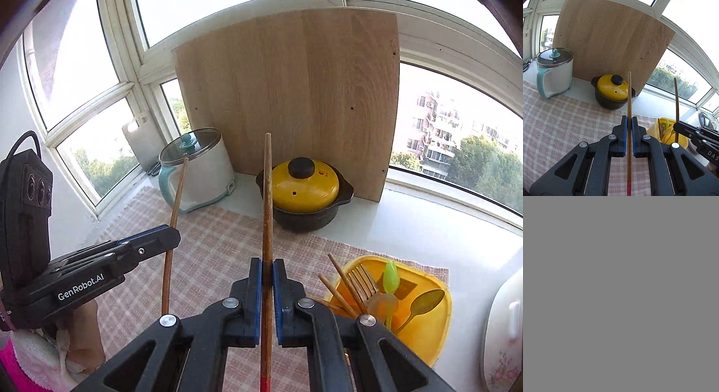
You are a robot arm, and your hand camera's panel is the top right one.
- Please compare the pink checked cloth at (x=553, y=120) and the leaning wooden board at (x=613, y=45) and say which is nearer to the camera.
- The pink checked cloth
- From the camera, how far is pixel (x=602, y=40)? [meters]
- 0.344 m
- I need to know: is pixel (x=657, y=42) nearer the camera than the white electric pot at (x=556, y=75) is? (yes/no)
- No
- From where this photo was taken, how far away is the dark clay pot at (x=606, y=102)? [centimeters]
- 35.6 cm
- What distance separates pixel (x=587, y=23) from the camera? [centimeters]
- 28.4 cm
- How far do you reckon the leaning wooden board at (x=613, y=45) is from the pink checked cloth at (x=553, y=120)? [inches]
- 15.3 in
